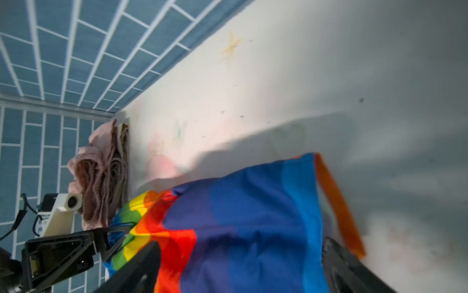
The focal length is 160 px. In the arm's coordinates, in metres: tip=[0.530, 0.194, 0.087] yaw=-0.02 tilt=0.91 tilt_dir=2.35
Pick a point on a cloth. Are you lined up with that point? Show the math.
Cloth: pixel (234, 228)
Going straight down, the gripper lands at: (274, 227)
Error right in the image ≈ -0.033 m
Error up in the image ≈ -0.006 m
Image right, in the arm's axes = (cos(yaw), sin(yaw)) = (cos(-0.02), sin(-0.02)) = (1.000, -0.020)
Image up, in the arm's axes = (-sin(yaw), cos(yaw)) = (0.020, 1.000)
Move = error right × image right + error up × image up = -0.033 × (1.000, -0.020) + (-0.006) × (0.020, 1.000) = (-0.033, -0.005) m
Goal = tip + move = (0.530, 0.194) + (-0.033, -0.005) = (0.497, 0.189) m
Length of the move = √((-0.033)² + (-0.005)²) = 0.033 m
Lined up (within 0.02 m)? 0.033 ≥ 0.02, so no
